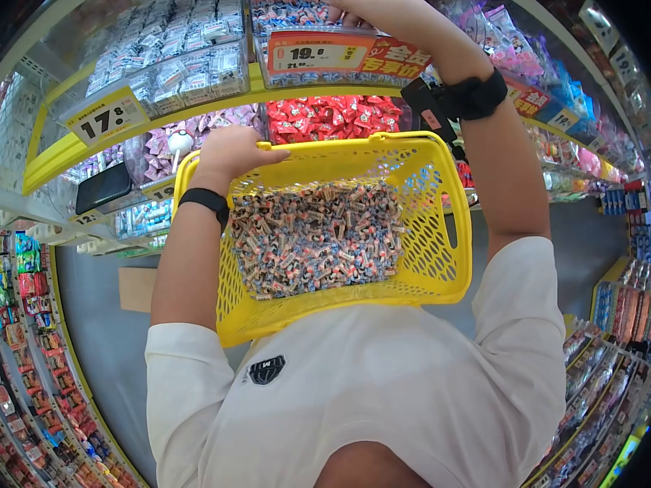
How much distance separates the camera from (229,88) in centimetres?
22.5

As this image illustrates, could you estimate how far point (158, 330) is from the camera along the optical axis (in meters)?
0.193

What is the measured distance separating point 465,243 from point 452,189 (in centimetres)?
10.2

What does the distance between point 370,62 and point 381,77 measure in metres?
0.045

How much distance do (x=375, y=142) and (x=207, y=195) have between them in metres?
0.272

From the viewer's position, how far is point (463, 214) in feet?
1.326

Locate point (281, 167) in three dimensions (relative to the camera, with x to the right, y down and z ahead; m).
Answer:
(-0.075, -0.133, 0.414)

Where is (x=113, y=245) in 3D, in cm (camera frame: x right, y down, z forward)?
(-81.2, -0.2, 70.2)

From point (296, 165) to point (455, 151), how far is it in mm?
261

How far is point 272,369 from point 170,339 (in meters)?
0.105

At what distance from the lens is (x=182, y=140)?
1.140 feet

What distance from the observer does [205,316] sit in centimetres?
24.2

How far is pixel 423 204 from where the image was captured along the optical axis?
0.504 meters

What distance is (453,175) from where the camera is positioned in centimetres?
40.2

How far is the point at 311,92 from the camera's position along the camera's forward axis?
10.33 inches

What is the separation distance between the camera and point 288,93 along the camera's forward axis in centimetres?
26.2

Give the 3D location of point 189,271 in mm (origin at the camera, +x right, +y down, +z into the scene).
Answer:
(-142, 29, 234)

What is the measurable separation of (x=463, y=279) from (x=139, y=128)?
53.9cm
